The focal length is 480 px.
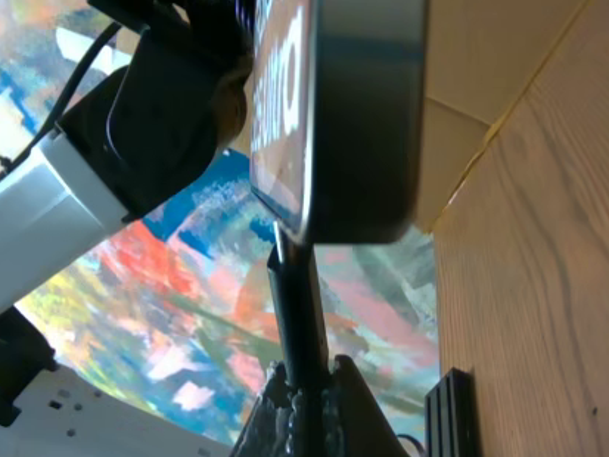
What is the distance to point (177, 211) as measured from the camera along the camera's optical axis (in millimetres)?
940

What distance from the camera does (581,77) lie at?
1.710 ft

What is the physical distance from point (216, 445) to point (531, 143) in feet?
1.597

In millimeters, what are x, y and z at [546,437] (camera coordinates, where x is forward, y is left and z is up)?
(358, -181, -156)

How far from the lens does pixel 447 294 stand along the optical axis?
0.645 m

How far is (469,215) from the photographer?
0.681 meters

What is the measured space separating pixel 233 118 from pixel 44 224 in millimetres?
105

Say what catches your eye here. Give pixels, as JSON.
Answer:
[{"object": "charger", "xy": [294, 313]}]

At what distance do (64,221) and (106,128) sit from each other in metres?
0.055

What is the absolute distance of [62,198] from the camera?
219 millimetres

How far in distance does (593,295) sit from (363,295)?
604mm

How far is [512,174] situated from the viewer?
0.593 m

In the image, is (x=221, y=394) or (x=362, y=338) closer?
(x=362, y=338)

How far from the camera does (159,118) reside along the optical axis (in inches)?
7.91

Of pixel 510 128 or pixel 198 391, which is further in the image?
pixel 198 391

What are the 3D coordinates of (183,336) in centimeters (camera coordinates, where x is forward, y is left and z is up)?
(113.1, 28.5, -25.6)

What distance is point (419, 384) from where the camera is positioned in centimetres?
106.0

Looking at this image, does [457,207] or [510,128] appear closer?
[510,128]
